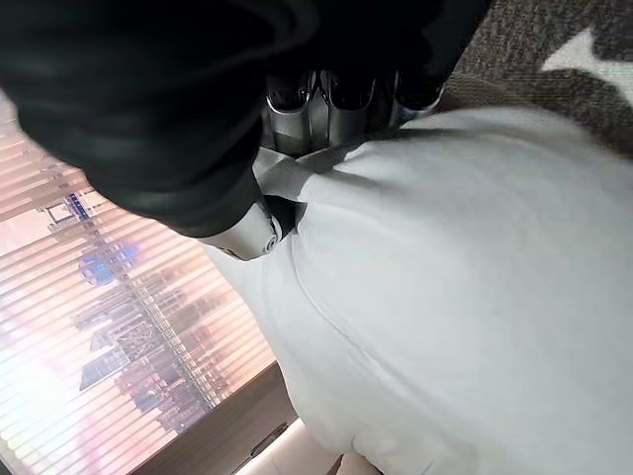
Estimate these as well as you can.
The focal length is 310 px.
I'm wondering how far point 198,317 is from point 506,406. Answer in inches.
45.0 inches.
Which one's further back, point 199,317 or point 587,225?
Point 199,317.
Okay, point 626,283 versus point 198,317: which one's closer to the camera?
Point 626,283.
